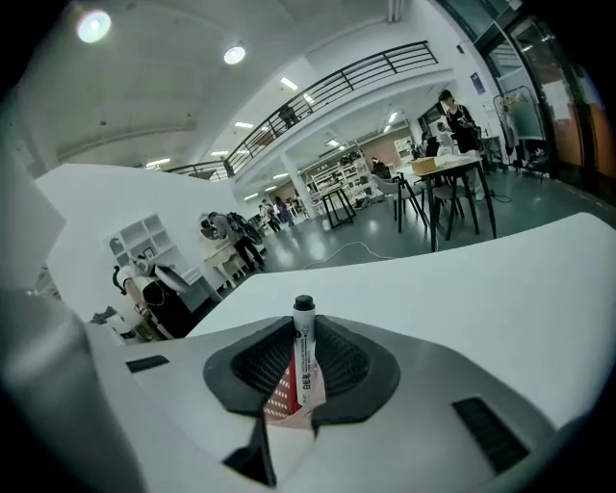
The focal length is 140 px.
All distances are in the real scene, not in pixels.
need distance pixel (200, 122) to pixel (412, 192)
7.18 m.
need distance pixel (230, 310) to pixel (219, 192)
3.61 m.
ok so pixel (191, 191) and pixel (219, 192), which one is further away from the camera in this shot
Pixel (219, 192).
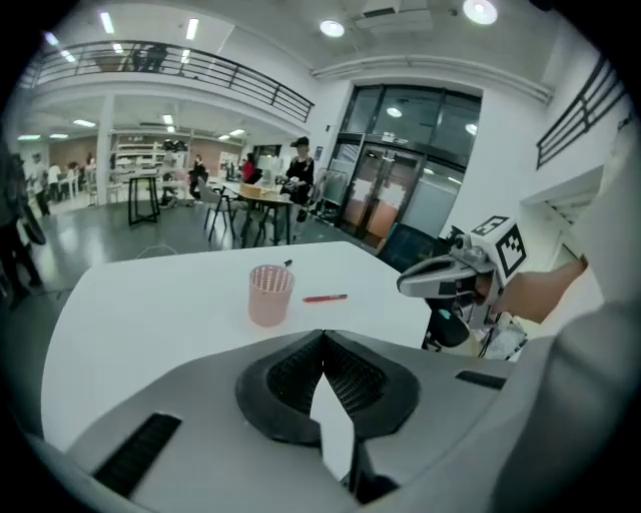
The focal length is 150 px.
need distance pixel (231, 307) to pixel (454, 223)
3.63 m.
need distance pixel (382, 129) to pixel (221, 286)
4.84 m.
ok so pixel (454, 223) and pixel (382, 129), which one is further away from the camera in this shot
Pixel (382, 129).
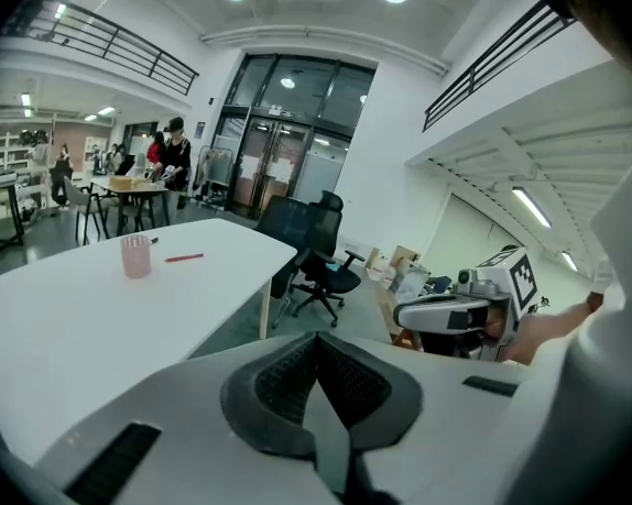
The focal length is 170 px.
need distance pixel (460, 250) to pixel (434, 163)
2.06 m.
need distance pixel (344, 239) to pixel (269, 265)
3.01 m.
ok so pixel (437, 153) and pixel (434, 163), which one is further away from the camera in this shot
Pixel (434, 163).
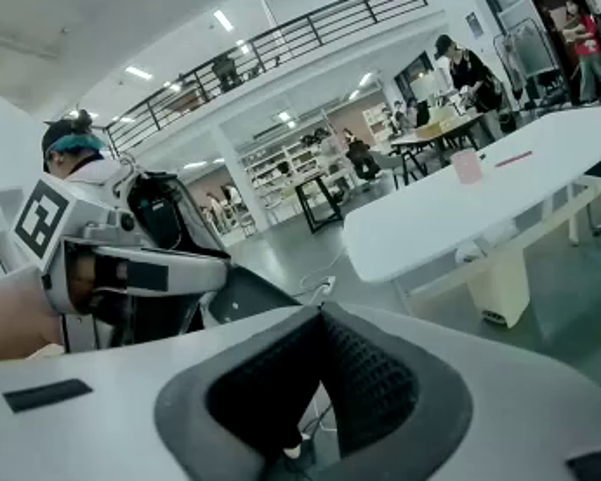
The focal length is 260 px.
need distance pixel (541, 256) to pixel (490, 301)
0.57 m.
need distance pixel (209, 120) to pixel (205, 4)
2.67 m.
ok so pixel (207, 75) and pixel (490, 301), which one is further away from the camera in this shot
Pixel (207, 75).
